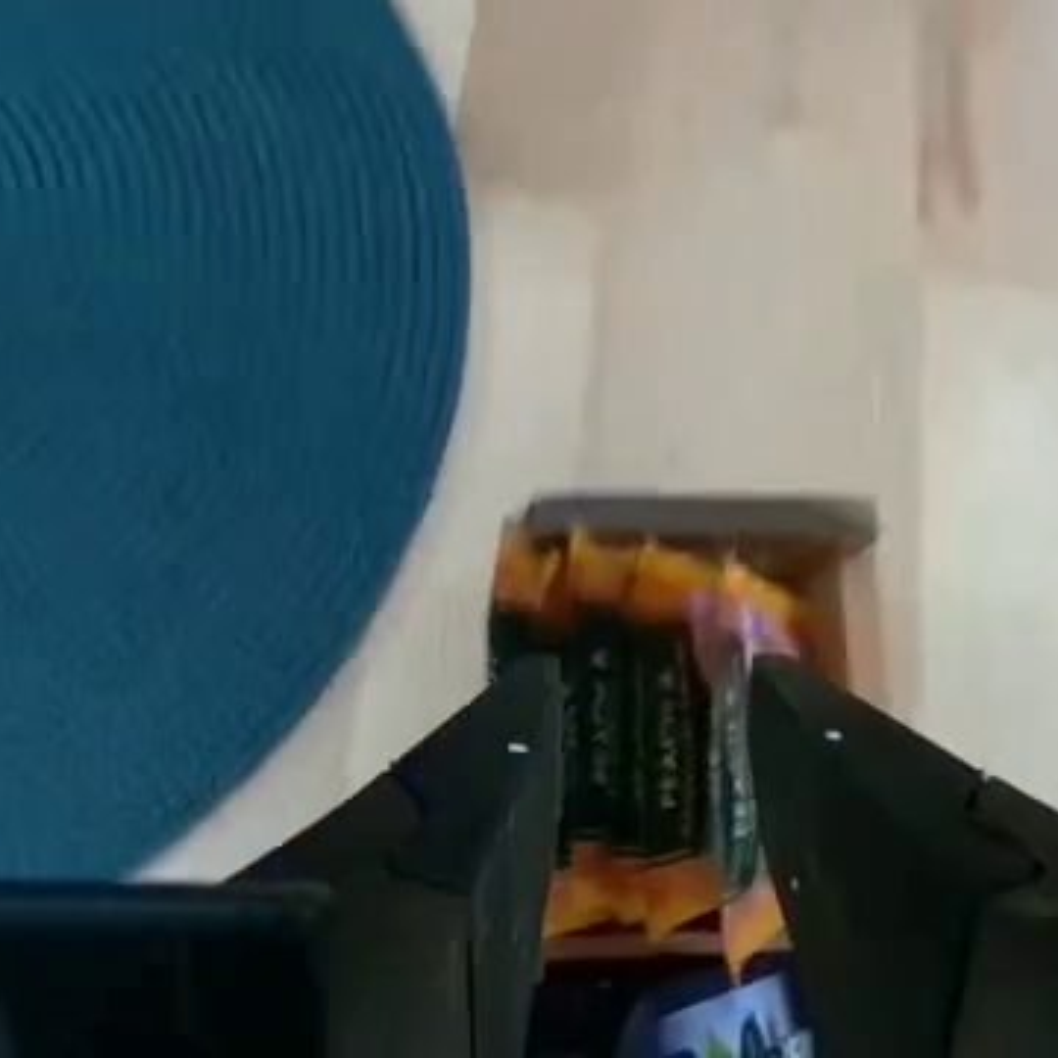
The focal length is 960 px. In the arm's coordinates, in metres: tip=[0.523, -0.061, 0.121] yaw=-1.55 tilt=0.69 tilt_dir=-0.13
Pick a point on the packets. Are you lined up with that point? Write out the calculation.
Packets: at (639, 662)
Going straight down, the gripper lands at: (593, 758)
Gap right in the picture ≈ 0.008 m
Gap up in the picture ≈ 0.017 m
Picture right, in the arm's axes = (cos(yaw), sin(yaw)) = (cos(-1.55), sin(-1.55)) = (0.021, -1.000)
Picture up, in the arm's axes = (-sin(yaw), cos(yaw)) = (1.000, 0.021)
Move = gap right × picture right + gap up × picture up = 0.008 × (0.021, -1.000) + 0.017 × (1.000, 0.021) = (0.017, -0.008) m
Goal = tip + move = (0.523, -0.061) + (0.017, -0.008) = (0.540, -0.069) m
Length of the move = √(0.017² + (-0.008)²) = 0.019 m
Lined up (within 0.02 m)? 0.019 < 0.02, so yes
